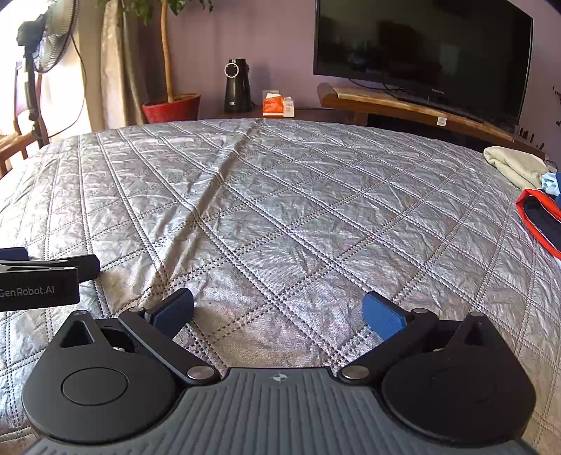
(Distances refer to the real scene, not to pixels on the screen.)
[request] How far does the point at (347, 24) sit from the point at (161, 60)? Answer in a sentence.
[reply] The distance separating the point at (161, 60) and the point at (347, 24) is roughly 0.940 m.
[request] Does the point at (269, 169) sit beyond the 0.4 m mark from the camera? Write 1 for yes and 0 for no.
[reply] 0
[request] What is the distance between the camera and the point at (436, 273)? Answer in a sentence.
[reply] The distance between the lens and the point at (436, 273) is 0.165 m.
